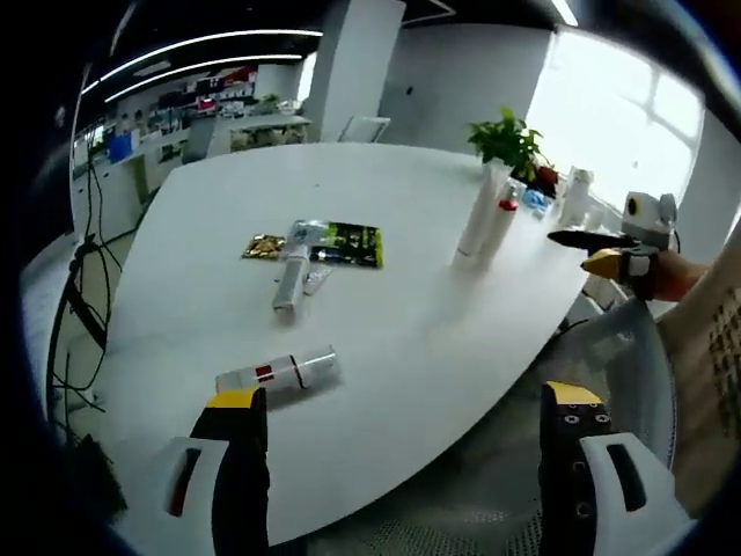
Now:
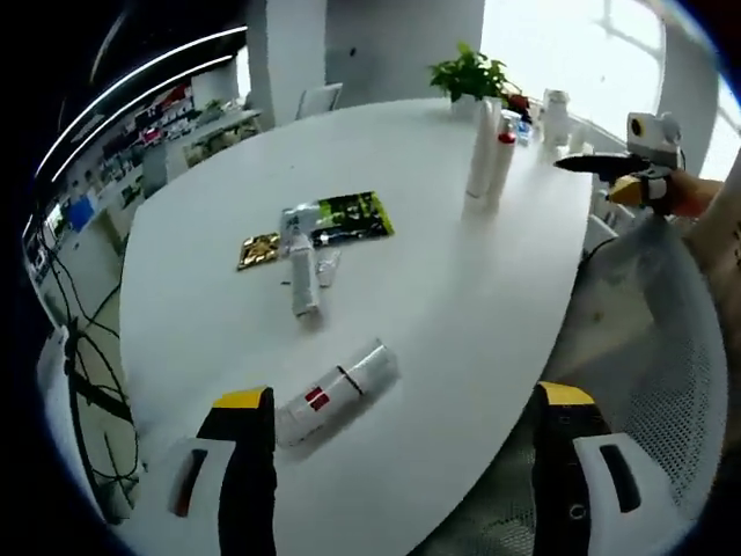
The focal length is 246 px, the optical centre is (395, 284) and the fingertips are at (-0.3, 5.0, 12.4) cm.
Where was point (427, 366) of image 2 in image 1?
[368, 383]
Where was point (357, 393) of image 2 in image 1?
[298, 383]
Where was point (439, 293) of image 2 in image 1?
[403, 328]
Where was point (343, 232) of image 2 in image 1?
[339, 254]
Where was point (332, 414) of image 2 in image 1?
[272, 391]
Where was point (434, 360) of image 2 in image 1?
[376, 380]
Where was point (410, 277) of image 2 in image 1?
[382, 308]
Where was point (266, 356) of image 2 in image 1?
[239, 334]
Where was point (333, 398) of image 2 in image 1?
[277, 379]
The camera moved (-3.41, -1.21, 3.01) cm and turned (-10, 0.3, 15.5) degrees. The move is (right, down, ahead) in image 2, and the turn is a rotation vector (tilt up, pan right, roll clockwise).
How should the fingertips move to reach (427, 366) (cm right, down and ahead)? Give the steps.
In image 1: (368, 383)
Lens distortion: small
Corrected for the turn = (368, 383) rotated by (10, -0.3, -15.5) degrees = (389, 340)
Parallax in x = 389 - 427 = -38 px
Pixels from centre = 389 - 395 = -6 px
Depth = (focal length · move right - pixels from centre · move ahead) / parallax = (246 · (-3.41) - (-6) · 3.01) / (-38) = (-838.86 - (-18.06)) / (-38) = -820.8 / (-38) = 21.6 cm
Right of the camera ≈ 3.0 cm
Down from the camera ≈ 7.5 cm
Offset = (right, down, depth) - fingertips = (3.0, 7.5, 21.6) - (-0.3, 5.0, 12.4) = (3.3, 2.5, 9.2) cm
Would the fingertips close on that exact spot? no
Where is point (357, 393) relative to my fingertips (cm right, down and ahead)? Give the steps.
In image 1: (298, 383)
Lens distortion: too large to triangulate
Depth ≈ 17.4 cm
Right of the camera ≈ -2.9 cm
Down from the camera ≈ 8.3 cm
Offset = (right, down, depth) - fingertips = (-2.9, 8.3, 17.4) - (-0.3, 5.0, 12.4) = (-2.6, 3.3, 5.0) cm
Would the fingertips close on that exact spot? no
